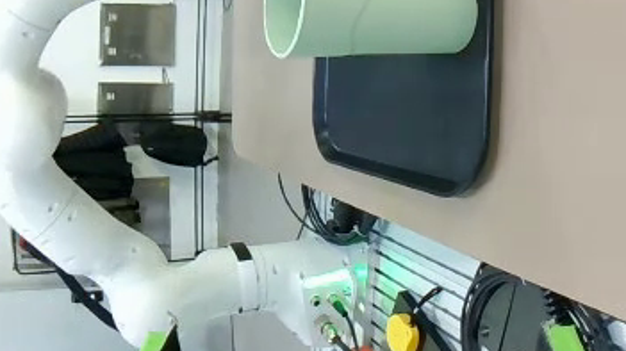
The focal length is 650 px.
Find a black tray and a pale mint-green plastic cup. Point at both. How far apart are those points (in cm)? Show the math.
Black tray: pixel (398, 118), depth ≈ 63.8 cm
Pale mint-green plastic cup: pixel (334, 4), depth ≈ 44.8 cm
Difference across the image ≈ 9.1 cm
Depth difference = 63.8 - 44.8 = 19.0 cm
Distance = sqrt(difference across the image^2 + depth difference^2) = sqrt(9.1^2 + 19.0^2) = 21.1 cm
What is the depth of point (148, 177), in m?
4.321
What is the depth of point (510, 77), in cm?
48.1
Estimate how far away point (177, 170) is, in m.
4.397
